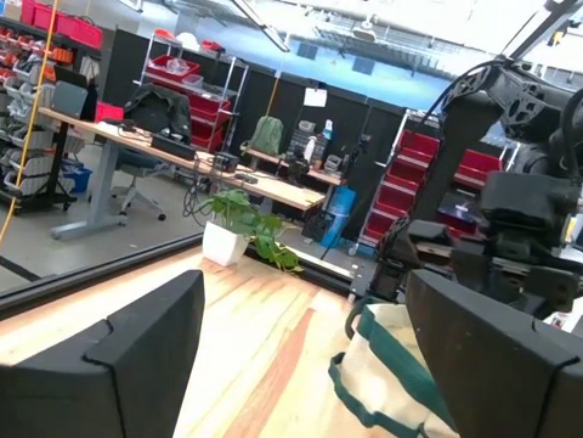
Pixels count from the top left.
Which of the two, the point at (197, 102) or the point at (228, 243), is further from the camera?
(A) the point at (197, 102) (B) the point at (228, 243)
Answer: A
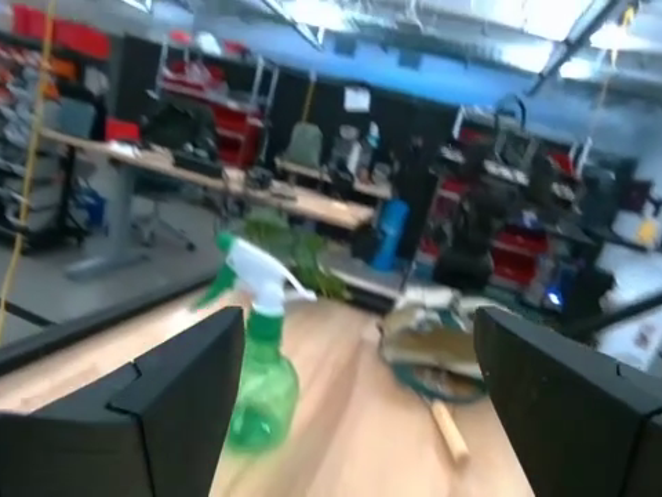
Which of the two, the point at (76, 90) or the point at (68, 224), is further from the camera?
(A) the point at (76, 90) (B) the point at (68, 224)
Answer: B
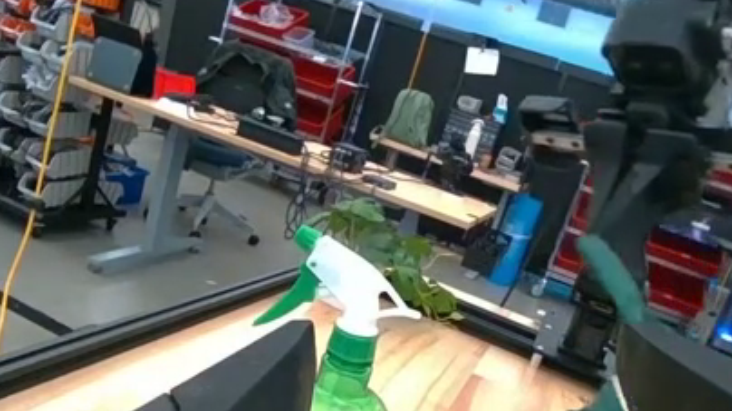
Which of the two, the point at (330, 60) or the point at (660, 386), is further from the camera?
(A) the point at (660, 386) (B) the point at (330, 60)
Answer: B
